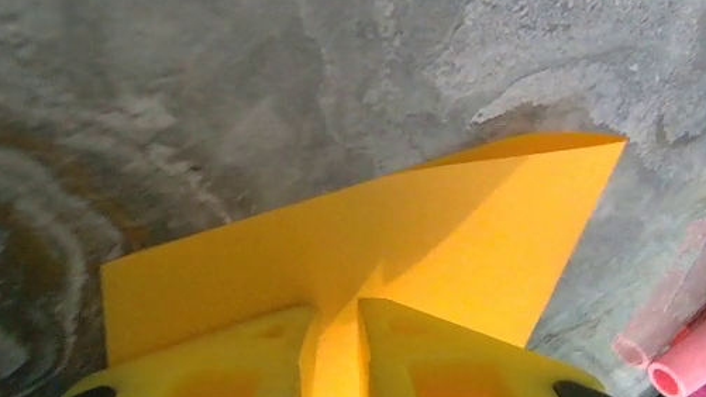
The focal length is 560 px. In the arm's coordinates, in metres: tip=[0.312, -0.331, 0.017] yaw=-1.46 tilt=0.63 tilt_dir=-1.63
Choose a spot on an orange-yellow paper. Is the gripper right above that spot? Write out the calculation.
Orange-yellow paper: pixel (462, 238)
Spot straight below the gripper: (328, 328)
Gap right in the image ≈ 0.031 m
Gap up in the image ≈ 0.004 m
Image right, in the arm's axes = (cos(yaw), sin(yaw)) = (cos(-1.46), sin(-1.46)) = (0.111, -0.994)
Image up, in the arm's axes = (-sin(yaw), cos(yaw)) = (0.994, 0.111)
Move = gap right × image right + gap up × image up = 0.031 × (0.111, -0.994) + 0.004 × (0.994, 0.111) = (0.007, -0.030) m
Goal = tip + move = (0.312, -0.331) + (0.007, -0.030) = (0.319, -0.361) m
Distance to move = √(0.007² + (-0.030)²) = 0.031 m
Lined up (within 0.02 m)? 0.031 ≥ 0.02, so no
